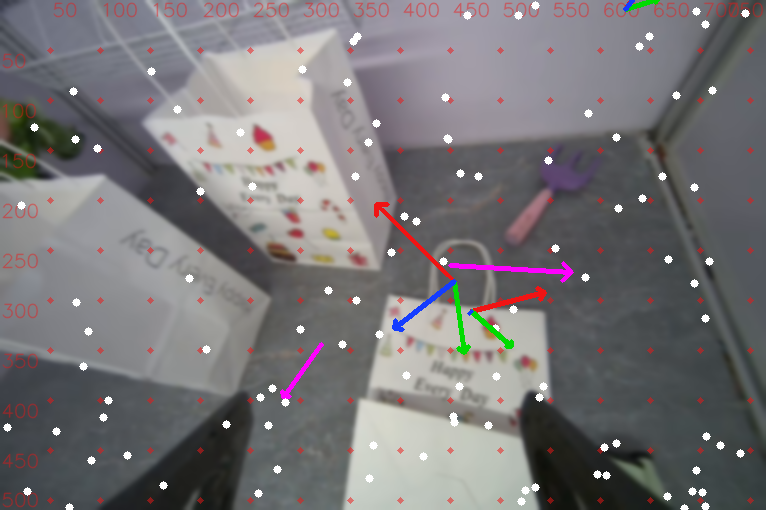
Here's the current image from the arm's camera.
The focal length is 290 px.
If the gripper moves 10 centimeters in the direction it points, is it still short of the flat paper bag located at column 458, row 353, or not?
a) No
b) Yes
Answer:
b)
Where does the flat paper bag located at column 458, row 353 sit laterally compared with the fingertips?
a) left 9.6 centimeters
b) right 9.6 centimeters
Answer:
b)
